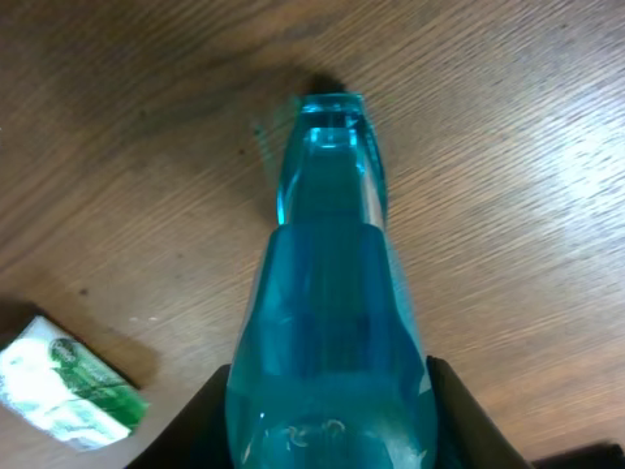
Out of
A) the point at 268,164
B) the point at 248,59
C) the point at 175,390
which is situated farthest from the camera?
the point at 175,390

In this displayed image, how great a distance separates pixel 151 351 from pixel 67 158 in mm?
122

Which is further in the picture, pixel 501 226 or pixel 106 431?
pixel 106 431

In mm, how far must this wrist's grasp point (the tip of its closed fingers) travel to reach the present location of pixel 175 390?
205

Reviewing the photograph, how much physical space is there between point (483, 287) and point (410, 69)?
11.6cm

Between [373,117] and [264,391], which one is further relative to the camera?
[373,117]

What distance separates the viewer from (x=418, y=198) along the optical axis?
0.19 metres

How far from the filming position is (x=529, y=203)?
188 mm

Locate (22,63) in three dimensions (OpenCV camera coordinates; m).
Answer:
(-0.115, -0.068, 0.165)

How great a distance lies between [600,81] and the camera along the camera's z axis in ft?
0.52

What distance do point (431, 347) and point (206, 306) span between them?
12.7cm

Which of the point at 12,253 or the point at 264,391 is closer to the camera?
the point at 264,391

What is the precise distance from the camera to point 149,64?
163 mm

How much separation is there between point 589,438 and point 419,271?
7.41 inches

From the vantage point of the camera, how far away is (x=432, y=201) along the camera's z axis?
0.622 feet

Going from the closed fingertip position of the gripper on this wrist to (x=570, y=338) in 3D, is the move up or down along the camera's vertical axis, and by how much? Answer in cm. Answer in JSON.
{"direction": "down", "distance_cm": 2.2}

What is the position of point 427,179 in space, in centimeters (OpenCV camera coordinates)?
(5.0, -2.4, 18.4)

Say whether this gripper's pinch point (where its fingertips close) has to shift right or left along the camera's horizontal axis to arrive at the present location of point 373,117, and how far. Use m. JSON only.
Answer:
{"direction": "right", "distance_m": 0.025}

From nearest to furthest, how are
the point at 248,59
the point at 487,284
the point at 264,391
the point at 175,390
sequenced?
the point at 264,391
the point at 248,59
the point at 487,284
the point at 175,390

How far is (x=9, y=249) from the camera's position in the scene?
8.43 inches

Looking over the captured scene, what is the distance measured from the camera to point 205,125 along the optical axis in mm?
175

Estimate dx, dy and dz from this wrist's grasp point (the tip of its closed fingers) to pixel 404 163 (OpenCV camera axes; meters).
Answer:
(0.040, -0.065, 0.086)

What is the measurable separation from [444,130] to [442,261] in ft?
0.22

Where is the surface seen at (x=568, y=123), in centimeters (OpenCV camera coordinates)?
(10.3, -4.5, 16.8)

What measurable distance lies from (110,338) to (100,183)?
0.10 meters

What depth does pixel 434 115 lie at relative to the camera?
0.554 feet

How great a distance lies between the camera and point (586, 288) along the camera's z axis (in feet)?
0.69
